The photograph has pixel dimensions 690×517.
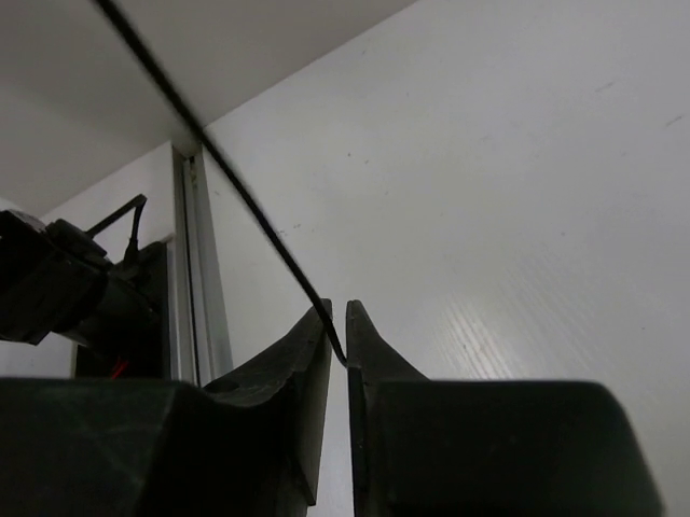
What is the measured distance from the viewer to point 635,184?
0.28m

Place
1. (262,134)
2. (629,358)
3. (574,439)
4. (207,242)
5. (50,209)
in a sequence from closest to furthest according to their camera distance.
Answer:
(574,439)
(629,358)
(207,242)
(262,134)
(50,209)

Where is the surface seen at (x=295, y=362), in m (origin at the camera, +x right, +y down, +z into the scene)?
(-0.014, 0.025, 0.100)

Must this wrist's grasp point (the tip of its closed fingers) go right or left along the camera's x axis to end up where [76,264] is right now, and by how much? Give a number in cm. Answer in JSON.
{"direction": "left", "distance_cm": 19.0}

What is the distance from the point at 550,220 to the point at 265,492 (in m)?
0.28

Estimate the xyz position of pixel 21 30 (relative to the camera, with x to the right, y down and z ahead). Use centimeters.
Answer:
(-33.4, -22.6, 42.1)

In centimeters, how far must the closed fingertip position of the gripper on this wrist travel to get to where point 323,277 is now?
19.5

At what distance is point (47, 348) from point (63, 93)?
0.29 m

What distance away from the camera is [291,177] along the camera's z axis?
435mm

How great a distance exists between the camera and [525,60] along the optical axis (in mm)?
396

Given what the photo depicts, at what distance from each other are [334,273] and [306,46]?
341 millimetres

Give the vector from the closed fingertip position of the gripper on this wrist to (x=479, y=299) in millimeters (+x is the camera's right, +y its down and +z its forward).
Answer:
(89, 10, 132)

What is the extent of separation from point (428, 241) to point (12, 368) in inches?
17.44

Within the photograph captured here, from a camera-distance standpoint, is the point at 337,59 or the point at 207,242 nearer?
the point at 207,242

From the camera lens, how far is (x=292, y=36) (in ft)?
1.70

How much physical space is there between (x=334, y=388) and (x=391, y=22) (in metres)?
0.46

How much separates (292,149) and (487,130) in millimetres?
207

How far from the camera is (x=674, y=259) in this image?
247mm

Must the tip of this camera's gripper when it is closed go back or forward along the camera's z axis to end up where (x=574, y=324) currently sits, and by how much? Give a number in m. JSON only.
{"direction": "forward", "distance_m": 0.100}

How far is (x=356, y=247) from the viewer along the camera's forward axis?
34.8 centimetres

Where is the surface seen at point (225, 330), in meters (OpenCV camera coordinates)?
(-0.109, 0.063, 0.357)

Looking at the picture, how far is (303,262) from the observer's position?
0.36m

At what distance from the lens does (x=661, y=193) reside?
0.895 ft

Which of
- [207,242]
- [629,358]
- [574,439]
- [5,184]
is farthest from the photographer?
[5,184]

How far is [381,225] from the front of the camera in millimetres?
351

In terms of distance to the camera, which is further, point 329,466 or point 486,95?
point 486,95

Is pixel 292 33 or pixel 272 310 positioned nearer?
pixel 272 310
